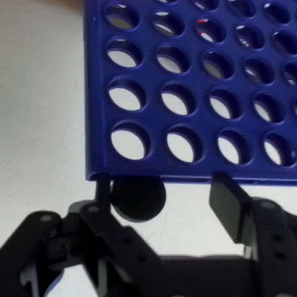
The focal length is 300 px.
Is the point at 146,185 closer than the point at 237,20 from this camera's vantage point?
Yes

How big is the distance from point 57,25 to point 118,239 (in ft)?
1.070

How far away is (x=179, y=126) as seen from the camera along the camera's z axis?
0.185 meters

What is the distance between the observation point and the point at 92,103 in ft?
0.531

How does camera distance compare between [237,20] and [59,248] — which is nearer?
[59,248]

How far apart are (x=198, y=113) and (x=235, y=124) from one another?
26mm

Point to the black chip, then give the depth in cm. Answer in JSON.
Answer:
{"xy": [138, 200], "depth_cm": 15.4}

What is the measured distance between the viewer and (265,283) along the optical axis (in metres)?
0.079

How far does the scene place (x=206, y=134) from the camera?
187 mm

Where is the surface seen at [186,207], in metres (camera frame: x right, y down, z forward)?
(0.052, 0.082, 0.431)

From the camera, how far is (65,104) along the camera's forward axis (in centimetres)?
33.4

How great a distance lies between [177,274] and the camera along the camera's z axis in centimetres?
8.4

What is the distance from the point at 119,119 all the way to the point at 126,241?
85 millimetres

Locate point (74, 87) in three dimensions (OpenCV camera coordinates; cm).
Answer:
(-8.7, -7.2, 34.8)

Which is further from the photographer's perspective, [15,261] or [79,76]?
[79,76]

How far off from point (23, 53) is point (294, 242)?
0.310m

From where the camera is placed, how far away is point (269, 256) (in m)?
0.092

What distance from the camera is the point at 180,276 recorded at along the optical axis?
0.274 ft
